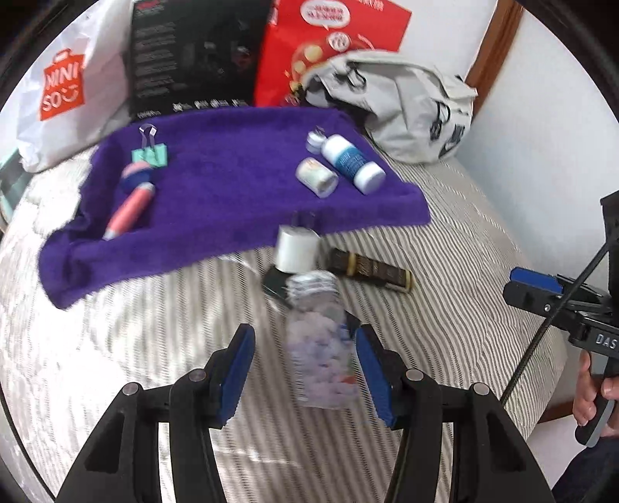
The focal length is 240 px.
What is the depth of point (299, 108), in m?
0.288
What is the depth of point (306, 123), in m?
0.302
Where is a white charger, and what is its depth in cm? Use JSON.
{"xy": [296, 247], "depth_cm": 16.7}
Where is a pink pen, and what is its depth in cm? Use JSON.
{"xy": [129, 211], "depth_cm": 15.8}
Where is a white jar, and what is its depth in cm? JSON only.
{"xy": [316, 177], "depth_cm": 21.7}
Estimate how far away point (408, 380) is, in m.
0.072
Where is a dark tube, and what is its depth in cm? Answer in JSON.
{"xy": [371, 266], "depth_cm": 19.7}
